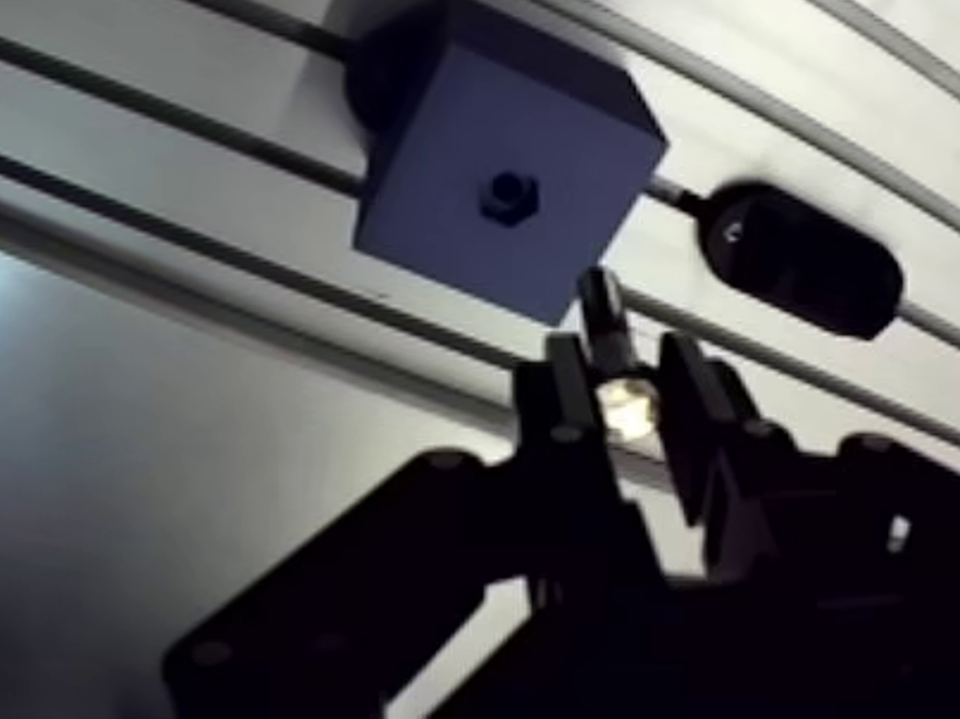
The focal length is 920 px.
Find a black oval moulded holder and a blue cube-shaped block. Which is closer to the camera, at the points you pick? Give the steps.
Black oval moulded holder: at (803, 258), depth ≈ 35.8 cm
Blue cube-shaped block: at (480, 110), depth ≈ 26.5 cm
Depths: 26.5 < 35.8
Answer: blue cube-shaped block
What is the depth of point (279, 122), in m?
0.340
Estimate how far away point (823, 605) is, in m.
0.090
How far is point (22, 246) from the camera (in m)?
0.356
